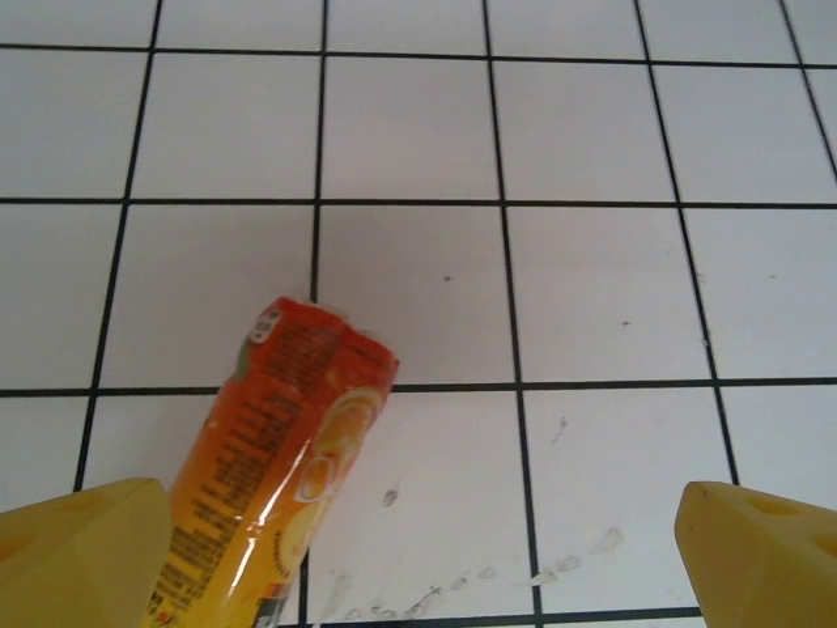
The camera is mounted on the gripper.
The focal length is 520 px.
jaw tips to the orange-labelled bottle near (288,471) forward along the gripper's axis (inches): 2.6
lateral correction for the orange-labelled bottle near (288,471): left
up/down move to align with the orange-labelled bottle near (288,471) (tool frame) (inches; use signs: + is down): 2.1
